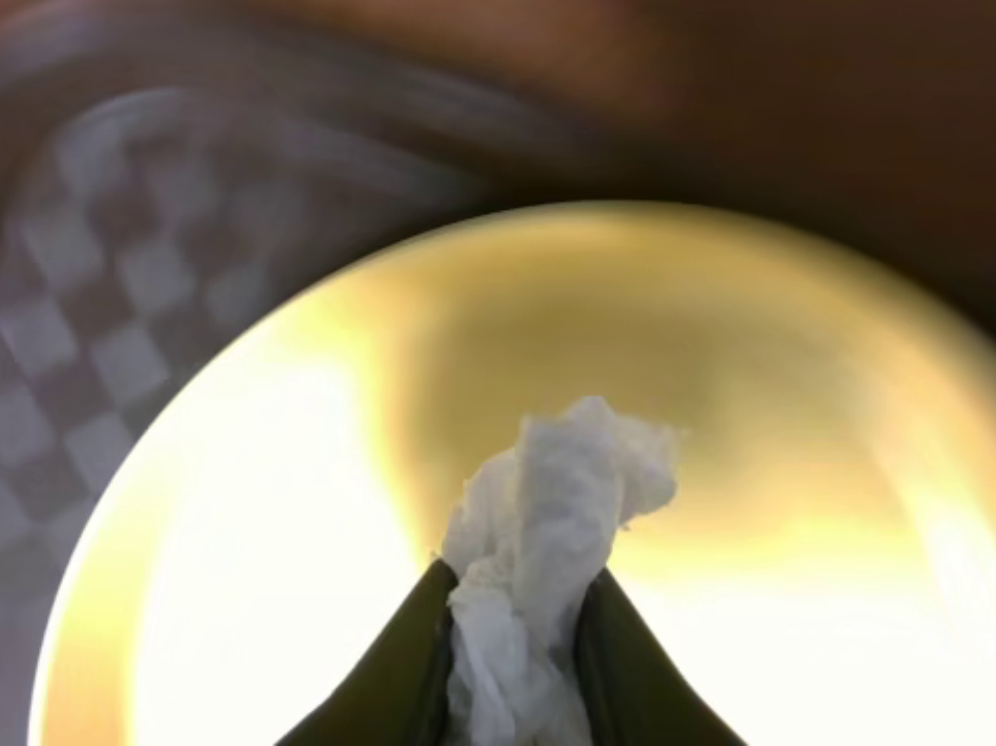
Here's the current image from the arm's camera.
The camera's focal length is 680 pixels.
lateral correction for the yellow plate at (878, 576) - right
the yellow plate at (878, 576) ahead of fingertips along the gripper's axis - 2.7 cm
